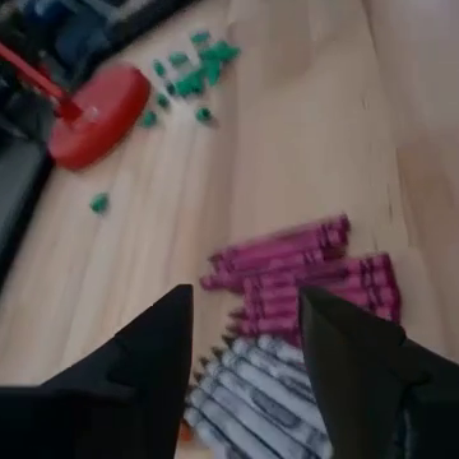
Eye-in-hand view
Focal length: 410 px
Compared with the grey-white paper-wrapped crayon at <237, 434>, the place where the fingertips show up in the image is higher.
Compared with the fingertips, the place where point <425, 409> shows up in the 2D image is lower.
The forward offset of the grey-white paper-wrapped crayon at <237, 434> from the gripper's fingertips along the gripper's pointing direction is 5.1 cm.
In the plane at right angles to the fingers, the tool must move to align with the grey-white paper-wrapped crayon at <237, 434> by 0.1 cm to the left and 9.7 cm down.
